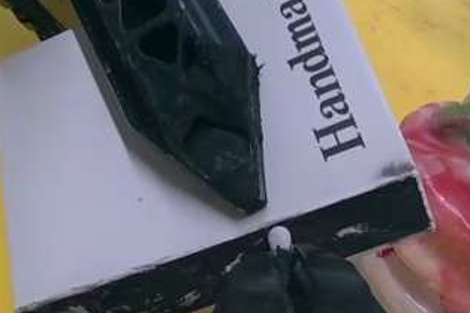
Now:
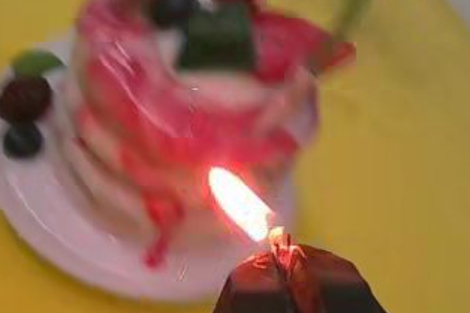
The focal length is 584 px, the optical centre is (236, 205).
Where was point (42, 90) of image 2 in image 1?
hidden
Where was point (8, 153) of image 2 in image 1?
hidden
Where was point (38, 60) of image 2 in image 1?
hidden
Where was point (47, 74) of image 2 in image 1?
hidden
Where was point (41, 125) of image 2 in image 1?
hidden
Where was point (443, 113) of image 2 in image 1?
out of view
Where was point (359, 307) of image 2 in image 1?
on the gripper
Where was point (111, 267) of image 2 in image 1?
out of view
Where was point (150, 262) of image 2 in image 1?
out of view
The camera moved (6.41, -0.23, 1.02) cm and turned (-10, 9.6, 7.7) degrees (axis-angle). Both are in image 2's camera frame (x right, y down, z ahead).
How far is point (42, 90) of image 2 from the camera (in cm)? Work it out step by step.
Same point in image 1: hidden, so can't triangulate
Estimated depth ≈ 20.5 cm
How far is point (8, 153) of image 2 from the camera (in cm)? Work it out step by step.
Same point in image 1: hidden, so can't triangulate
Estimated depth ≈ 19.8 cm
